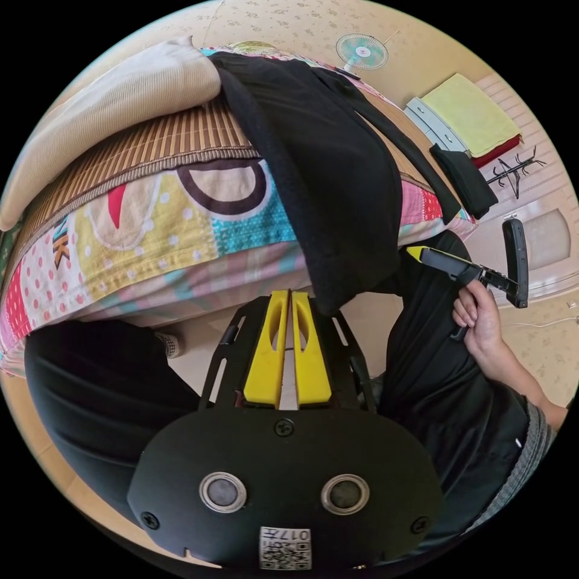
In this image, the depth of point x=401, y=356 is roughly 29.1cm.
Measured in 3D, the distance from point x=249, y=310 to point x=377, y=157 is 26.7cm.
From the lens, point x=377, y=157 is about 17.7cm away.
